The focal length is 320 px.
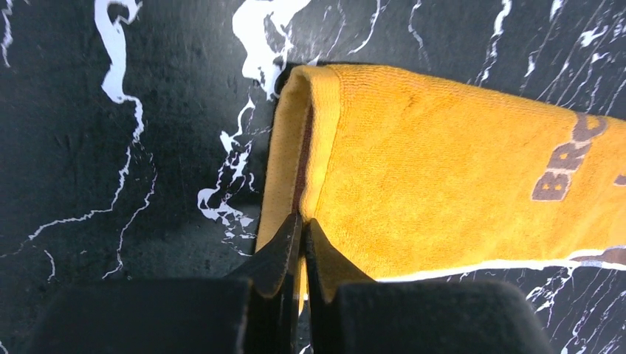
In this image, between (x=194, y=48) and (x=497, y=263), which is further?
(x=497, y=263)

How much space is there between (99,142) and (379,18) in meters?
0.130

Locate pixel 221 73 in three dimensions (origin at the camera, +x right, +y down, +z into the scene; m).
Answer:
(-0.035, -0.044, 0.130)

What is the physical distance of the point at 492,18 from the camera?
0.166 metres

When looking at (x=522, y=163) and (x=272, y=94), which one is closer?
(x=272, y=94)

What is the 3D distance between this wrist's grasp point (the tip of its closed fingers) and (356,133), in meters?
0.050

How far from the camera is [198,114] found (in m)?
0.134

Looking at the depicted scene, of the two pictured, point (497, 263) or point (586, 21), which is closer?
point (586, 21)

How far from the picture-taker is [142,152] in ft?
0.432

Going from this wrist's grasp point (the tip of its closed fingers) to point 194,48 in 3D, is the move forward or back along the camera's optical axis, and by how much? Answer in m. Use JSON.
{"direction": "back", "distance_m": 0.026}

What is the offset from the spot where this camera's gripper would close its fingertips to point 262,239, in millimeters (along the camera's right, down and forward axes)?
(-21, 12, 16)

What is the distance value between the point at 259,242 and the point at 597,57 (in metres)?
0.246

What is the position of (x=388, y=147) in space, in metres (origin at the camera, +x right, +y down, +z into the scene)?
(0.043, -0.017, 0.169)

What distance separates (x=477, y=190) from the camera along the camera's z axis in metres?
0.205

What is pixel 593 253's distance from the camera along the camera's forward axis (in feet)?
0.943

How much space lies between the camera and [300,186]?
5.87 inches

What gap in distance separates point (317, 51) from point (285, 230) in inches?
3.13

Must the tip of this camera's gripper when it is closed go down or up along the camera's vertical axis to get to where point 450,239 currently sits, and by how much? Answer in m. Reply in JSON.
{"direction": "down", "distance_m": 0.021}

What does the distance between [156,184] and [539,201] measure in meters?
0.254

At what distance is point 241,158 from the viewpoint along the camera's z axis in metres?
0.148

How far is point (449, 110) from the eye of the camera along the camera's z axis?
17.0 centimetres

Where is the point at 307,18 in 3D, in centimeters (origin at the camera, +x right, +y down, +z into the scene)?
(0.0, -6.8, 13.4)

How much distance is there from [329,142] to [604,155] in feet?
0.751

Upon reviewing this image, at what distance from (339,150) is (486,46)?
0.101 m

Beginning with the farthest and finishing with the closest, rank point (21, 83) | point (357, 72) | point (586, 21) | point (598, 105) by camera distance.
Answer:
point (598, 105), point (586, 21), point (357, 72), point (21, 83)

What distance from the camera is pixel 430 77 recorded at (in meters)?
0.162

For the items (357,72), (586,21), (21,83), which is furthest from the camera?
(586,21)
